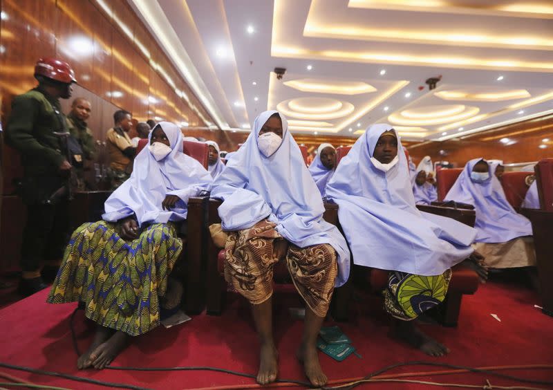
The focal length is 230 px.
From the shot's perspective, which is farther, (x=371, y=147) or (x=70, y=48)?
(x=70, y=48)

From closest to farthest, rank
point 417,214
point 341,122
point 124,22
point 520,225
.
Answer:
point 417,214 → point 520,225 → point 124,22 → point 341,122

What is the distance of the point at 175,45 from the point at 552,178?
6.69 meters

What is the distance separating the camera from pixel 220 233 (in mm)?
1357

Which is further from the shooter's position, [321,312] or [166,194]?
[166,194]

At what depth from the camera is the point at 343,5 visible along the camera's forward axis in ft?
12.2

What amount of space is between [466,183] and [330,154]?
5.52ft

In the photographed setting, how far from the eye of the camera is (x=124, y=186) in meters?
1.67

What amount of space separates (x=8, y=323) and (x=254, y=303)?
65.2 inches

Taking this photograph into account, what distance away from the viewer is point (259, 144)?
1.55m

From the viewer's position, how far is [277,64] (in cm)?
541

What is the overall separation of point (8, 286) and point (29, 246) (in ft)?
1.28

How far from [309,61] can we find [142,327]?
18.7 feet

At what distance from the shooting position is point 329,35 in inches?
175

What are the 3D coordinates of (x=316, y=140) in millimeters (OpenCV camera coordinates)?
(2486, -3379, 14047)

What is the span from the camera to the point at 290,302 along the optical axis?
1.90m

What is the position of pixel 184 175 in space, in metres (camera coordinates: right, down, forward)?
(-0.76, -0.16, 1.89)

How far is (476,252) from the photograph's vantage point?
4.89 feet

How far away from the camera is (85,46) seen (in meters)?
3.02

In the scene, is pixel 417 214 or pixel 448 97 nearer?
pixel 417 214

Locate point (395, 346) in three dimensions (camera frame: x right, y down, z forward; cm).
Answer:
(73, 94, 141)

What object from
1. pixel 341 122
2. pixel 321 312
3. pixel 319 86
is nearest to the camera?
pixel 321 312

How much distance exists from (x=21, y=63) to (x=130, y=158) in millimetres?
1248
